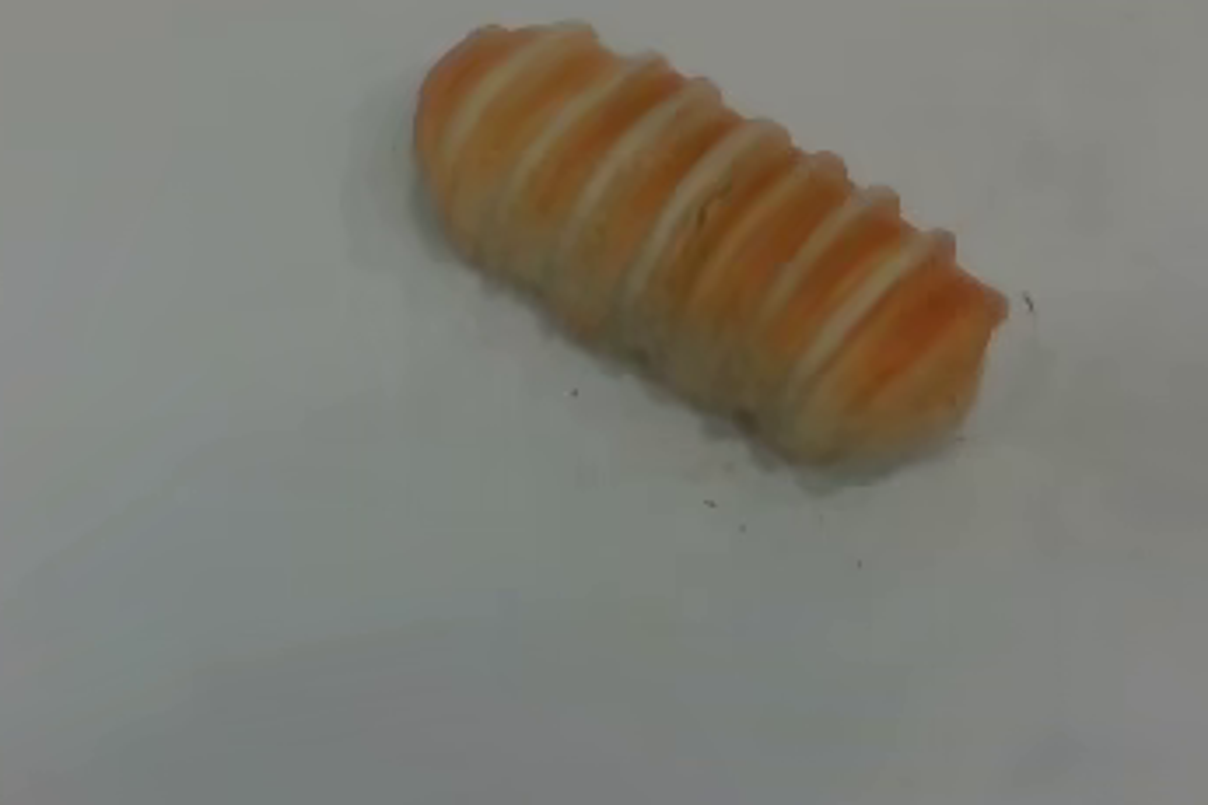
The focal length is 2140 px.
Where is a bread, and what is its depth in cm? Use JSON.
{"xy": [712, 253], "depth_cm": 46.5}
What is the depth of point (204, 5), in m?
0.553
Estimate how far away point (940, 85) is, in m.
0.532
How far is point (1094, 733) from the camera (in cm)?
45.4
